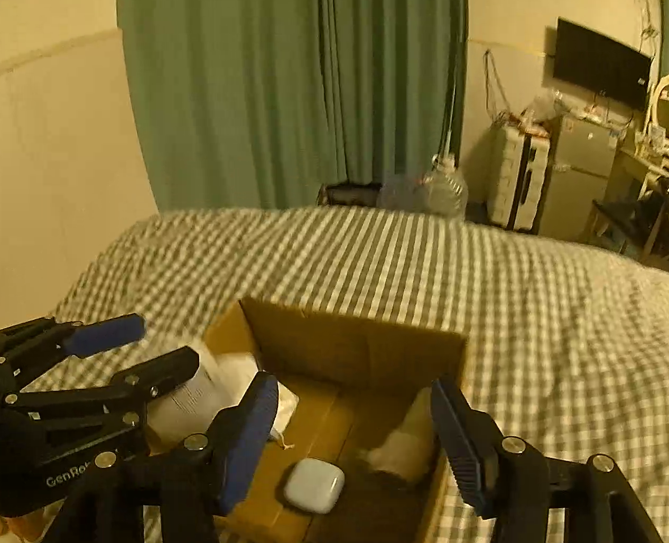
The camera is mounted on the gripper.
Prompt: Out of the surface at [513, 244] and the surface at [277, 305], which one is the farther away? Return JSON.
Response: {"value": "surface at [513, 244]"}

Prompt: From this vantage point, how far off is the surface at [135, 358] in mm? No need to be exact. Return JSON.
Response: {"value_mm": 337}

Prompt: Could you work out the distance between the surface at [313, 452] and the surface at [277, 305] in mm? No need to be exact. Return JSON.
Response: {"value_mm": 142}

Prompt: Can you tell how far the surface at [443, 395] is from the camera in mm? No need to be exact. Return JSON.
Response: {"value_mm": 95}

